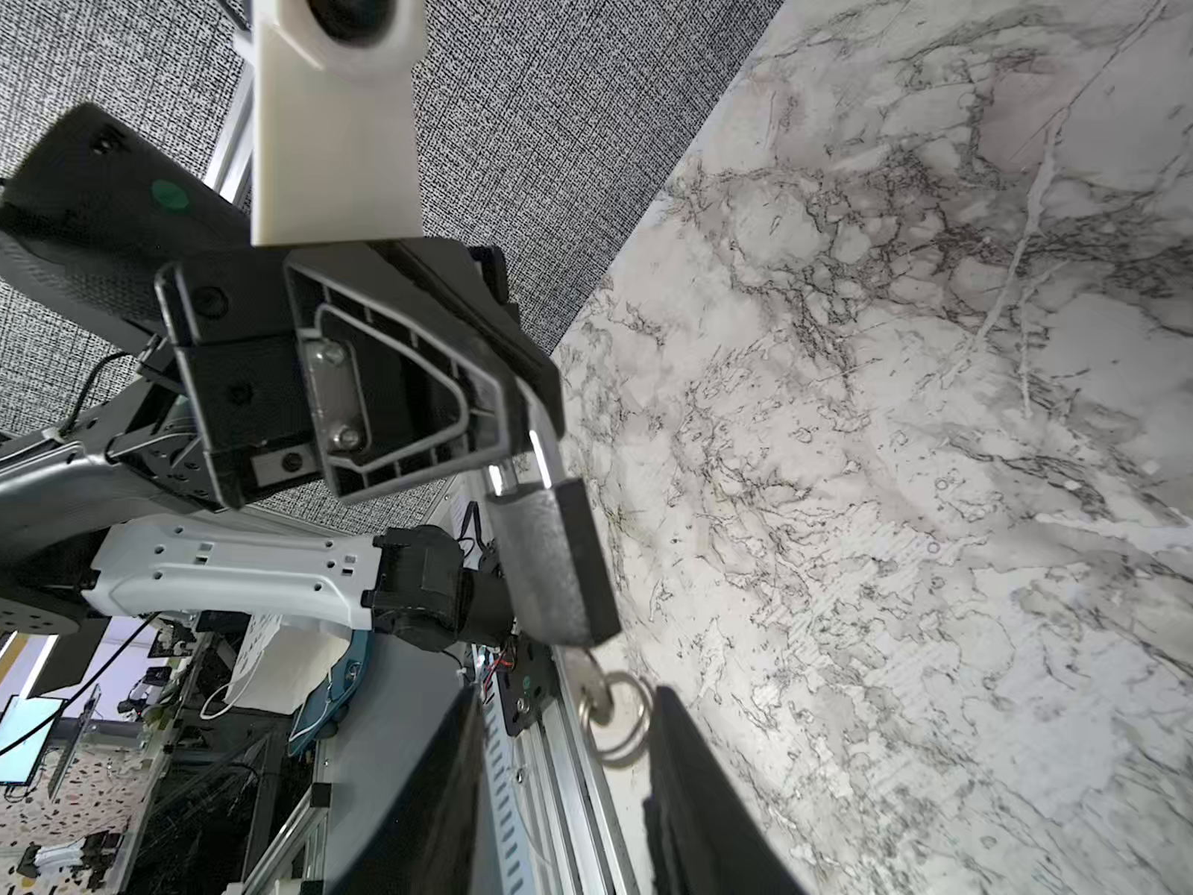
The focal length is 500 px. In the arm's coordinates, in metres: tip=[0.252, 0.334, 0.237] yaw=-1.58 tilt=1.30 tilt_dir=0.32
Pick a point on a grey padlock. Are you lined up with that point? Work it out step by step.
Grey padlock: at (555, 565)
Spot straight below the gripper: (970, 792)
Offset right in the picture ≈ 0.014 m, ignoring height (the point only appears left of the landing spot because of the viewpoint)
Offset up in the picture ≈ 0.019 m
Picture right, in the arm's axes = (cos(yaw), sin(yaw)) = (cos(-1.58), sin(-1.58)) = (-0.009, -1.000)
Picture up, in the arm's axes = (-sin(yaw), cos(yaw)) = (1.000, -0.009)
Move = offset right * picture right + offset up * picture up = 0.014 * (-0.009, -1.000) + 0.019 * (1.000, -0.009) = (0.019, -0.014) m
Target = tip + move = (0.252, 0.334) + (0.019, -0.014) = (0.271, 0.320) m
Length of the move = sqrt(0.019^2 + (-0.014)^2) = 0.024 m
Lined up (within 0.02 m)? 0.024 >= 0.02, so no
